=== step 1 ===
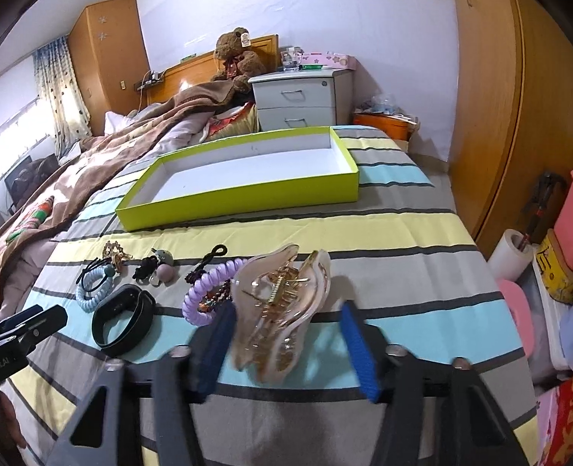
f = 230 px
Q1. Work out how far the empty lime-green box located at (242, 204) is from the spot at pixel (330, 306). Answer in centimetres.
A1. 13.6 cm.

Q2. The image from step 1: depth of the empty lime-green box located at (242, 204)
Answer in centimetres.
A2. 23.1 cm.

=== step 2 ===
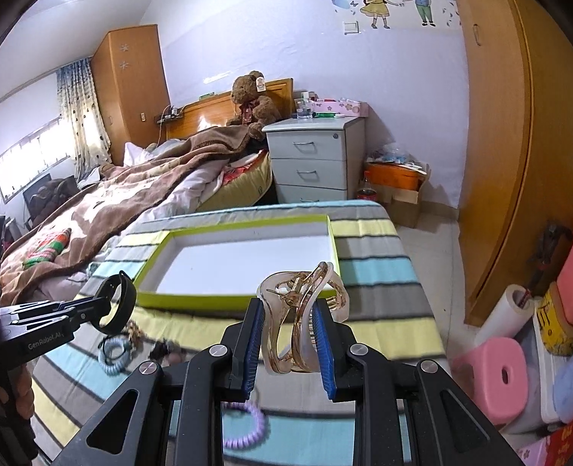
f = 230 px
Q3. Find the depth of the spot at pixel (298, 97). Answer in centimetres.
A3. 131.2 cm.

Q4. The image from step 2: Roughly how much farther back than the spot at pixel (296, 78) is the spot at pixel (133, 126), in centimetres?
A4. 42.8 cm.

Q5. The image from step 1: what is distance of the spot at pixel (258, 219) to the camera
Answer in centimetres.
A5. 22.5 cm.

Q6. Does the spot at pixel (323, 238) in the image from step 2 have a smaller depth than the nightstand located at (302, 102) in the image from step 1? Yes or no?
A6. Yes.

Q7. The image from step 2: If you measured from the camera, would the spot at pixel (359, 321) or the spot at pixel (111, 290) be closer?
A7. The spot at pixel (111, 290).

